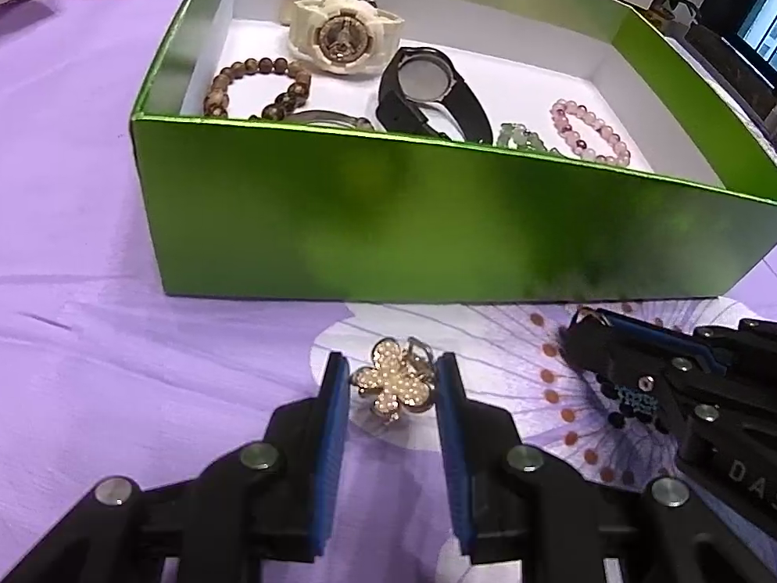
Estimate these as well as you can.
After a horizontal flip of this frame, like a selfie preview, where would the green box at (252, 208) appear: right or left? right
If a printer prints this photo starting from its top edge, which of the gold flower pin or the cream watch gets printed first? the cream watch
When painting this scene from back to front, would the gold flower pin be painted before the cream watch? no
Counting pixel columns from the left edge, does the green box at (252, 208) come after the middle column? no
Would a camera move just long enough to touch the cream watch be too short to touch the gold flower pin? no
